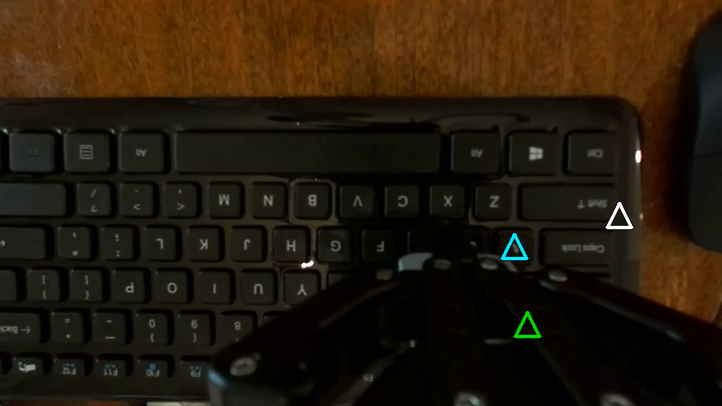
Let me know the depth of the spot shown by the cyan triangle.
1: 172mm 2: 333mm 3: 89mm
1

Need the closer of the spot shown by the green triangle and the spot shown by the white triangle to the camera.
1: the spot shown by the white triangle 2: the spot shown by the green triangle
2

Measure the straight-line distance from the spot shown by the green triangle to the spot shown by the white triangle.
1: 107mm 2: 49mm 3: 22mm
1

